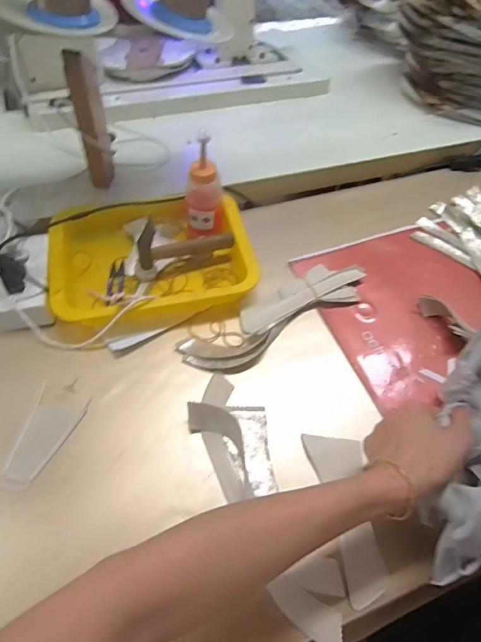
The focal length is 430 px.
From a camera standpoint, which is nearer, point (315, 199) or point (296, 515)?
point (296, 515)

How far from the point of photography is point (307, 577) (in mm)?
396

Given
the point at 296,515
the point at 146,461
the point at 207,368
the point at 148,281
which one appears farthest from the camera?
the point at 148,281

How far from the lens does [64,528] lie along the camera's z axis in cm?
41.5

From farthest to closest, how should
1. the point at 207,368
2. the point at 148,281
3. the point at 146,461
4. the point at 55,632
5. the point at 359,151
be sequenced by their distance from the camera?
the point at 359,151
the point at 148,281
the point at 207,368
the point at 146,461
the point at 55,632

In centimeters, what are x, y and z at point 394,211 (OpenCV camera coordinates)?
(24.8, -17.6, 69.2)

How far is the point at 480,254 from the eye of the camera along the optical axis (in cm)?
64.3

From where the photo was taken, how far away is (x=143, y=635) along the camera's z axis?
0.244 m

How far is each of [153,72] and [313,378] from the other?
0.629 metres

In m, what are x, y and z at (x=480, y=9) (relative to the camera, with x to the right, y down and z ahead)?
(0.384, -0.498, 0.690)

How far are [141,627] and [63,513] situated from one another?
0.706 feet

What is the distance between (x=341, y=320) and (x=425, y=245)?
0.206 meters

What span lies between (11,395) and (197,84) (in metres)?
0.614

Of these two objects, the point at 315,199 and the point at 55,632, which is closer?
the point at 55,632

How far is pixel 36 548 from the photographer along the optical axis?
1.324 feet

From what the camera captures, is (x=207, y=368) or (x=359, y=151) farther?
(x=359, y=151)

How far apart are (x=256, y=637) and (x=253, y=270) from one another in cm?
38.5

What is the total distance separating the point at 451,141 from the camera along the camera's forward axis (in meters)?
0.780

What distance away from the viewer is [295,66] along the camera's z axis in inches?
32.75

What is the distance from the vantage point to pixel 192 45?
85.9 centimetres

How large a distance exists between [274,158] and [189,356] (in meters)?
0.379

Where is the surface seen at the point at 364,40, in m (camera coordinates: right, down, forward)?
(0.283, -0.640, 0.981)

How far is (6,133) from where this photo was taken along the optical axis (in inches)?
27.42
